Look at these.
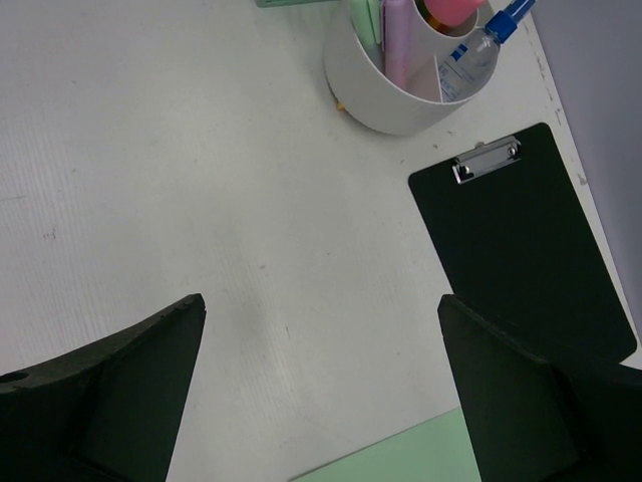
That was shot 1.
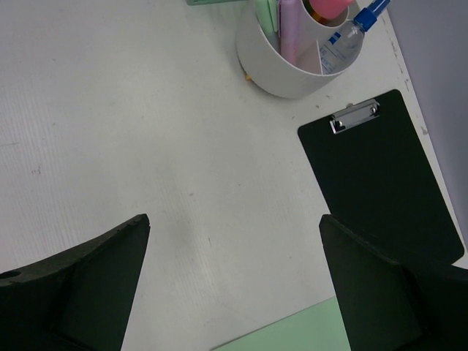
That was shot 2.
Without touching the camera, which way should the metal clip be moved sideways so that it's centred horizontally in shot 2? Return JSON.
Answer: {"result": "left"}
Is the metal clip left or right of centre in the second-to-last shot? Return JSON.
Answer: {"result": "right"}
